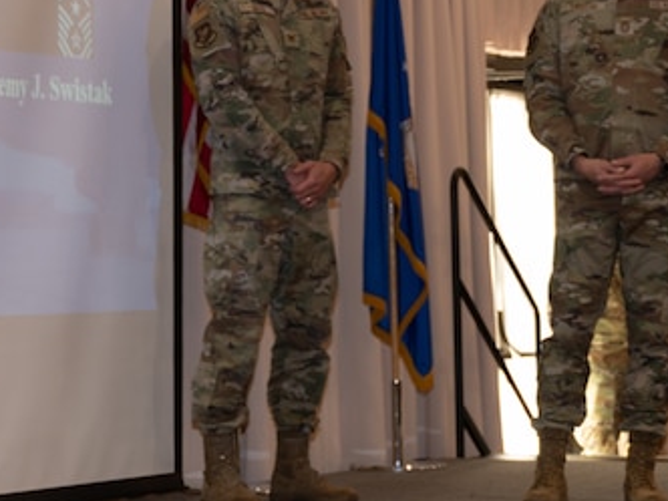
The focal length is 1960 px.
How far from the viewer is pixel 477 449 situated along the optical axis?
7.53m

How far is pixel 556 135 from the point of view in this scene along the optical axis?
5023mm

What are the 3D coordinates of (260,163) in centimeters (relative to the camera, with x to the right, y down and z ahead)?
(-19, -23, 517)

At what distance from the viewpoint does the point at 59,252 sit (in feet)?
17.5

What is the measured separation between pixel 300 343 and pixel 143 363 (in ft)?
1.83

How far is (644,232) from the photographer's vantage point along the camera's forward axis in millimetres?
4988

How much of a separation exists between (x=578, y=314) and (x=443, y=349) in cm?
286

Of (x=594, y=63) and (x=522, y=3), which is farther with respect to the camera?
(x=522, y=3)

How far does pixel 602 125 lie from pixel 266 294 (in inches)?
38.5

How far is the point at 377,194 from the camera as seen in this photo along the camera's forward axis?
6.68 meters

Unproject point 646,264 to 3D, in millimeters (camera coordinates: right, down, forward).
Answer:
(775, 34, 4971)

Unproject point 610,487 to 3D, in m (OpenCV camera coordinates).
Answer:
(0.79, 0.68, 5.73)

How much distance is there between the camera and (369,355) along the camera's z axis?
23.9ft

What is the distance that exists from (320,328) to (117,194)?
2.36 feet

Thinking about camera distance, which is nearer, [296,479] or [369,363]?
[296,479]

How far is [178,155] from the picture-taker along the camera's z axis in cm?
580

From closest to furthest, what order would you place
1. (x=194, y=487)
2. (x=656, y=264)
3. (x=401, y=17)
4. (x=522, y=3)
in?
(x=656, y=264) → (x=194, y=487) → (x=401, y=17) → (x=522, y=3)

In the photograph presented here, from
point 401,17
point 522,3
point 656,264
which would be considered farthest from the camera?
point 522,3

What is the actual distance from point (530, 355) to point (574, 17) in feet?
11.0

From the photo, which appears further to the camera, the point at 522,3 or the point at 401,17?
the point at 522,3

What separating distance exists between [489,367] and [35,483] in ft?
10.8

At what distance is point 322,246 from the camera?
5290 mm

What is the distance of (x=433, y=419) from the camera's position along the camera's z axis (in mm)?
7711
